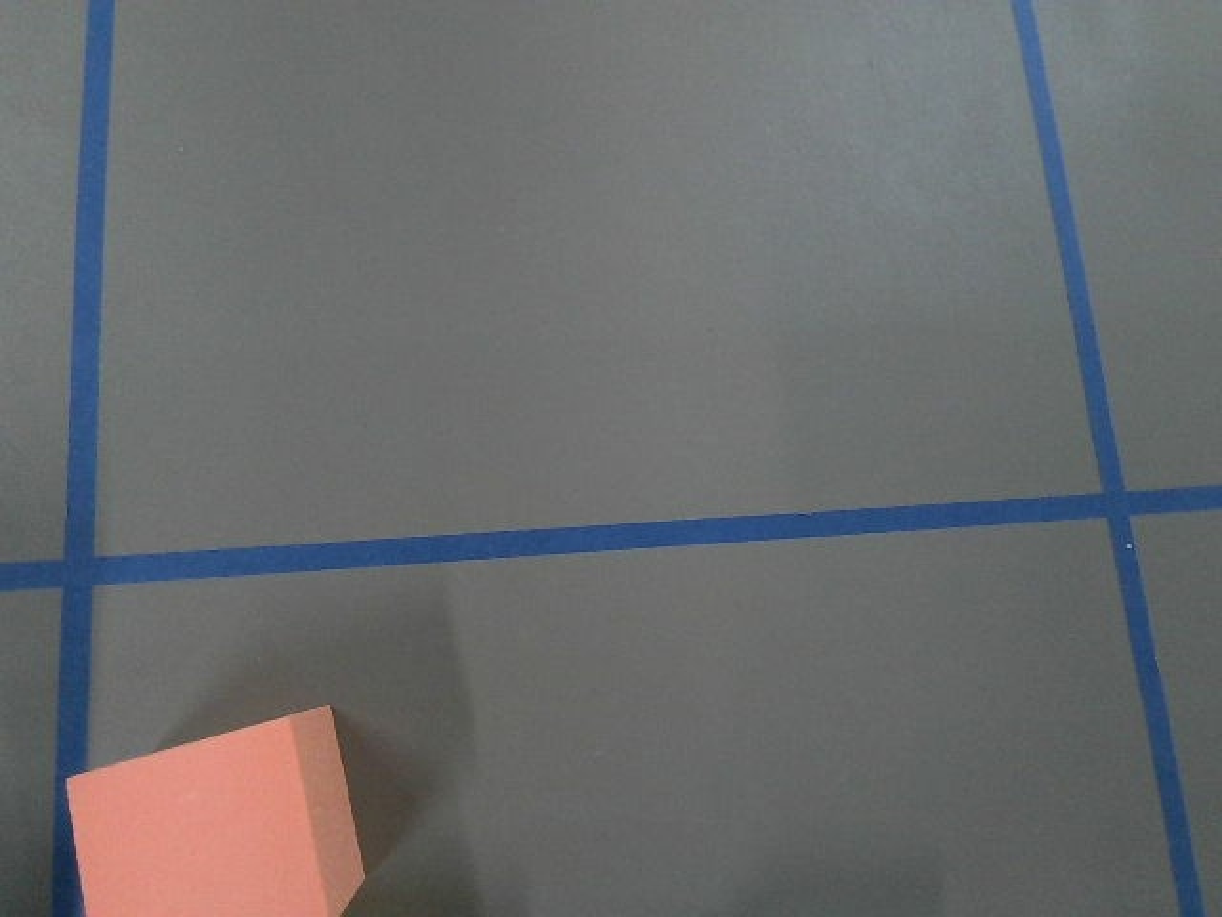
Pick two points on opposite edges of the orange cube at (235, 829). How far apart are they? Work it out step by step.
Real size: about 8.2 cm
Edge pixels: (78, 861), (351, 807)
Size in pixels = sqrt((351 - 78)^2 + (861 - 807)^2) = 278 px
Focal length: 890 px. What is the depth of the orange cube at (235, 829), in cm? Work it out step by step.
Distance = focal length * real size / size in pixels = 890 * 8.2 / 278 = 26.3 cm
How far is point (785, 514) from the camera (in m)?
0.351
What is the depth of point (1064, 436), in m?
0.372
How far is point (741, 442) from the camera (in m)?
0.355
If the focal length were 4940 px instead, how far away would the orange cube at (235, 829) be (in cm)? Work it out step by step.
Distance = focal length * real size / size in pixels = 4940 * 8.2 / 278 = 145.7 cm
